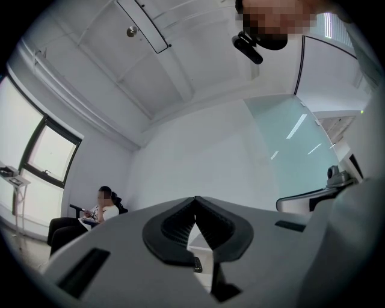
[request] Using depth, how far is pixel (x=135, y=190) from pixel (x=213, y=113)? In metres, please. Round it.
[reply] 1.79 meters
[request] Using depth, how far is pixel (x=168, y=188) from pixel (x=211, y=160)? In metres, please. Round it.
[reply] 0.63 meters
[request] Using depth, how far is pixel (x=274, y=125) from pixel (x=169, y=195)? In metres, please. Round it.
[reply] 1.54 meters
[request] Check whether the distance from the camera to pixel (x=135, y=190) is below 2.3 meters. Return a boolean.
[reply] true
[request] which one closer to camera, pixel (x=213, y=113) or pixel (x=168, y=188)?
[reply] pixel (x=168, y=188)
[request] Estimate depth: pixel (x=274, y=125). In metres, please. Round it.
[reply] 0.84 meters
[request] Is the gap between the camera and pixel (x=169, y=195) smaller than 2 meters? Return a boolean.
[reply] true
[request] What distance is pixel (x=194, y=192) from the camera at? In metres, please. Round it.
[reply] 0.93 meters
